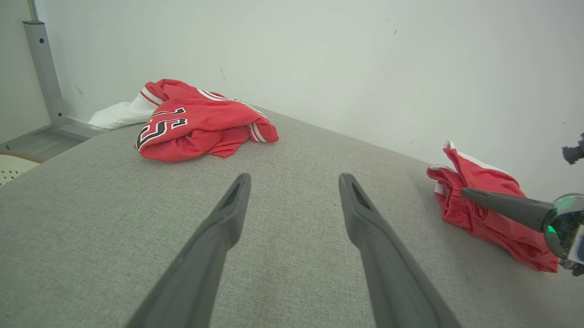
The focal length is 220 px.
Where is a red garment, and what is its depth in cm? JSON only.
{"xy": [201, 123], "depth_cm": 27.7}
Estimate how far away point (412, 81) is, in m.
0.567
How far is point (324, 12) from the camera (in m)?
0.518
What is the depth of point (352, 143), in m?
0.453
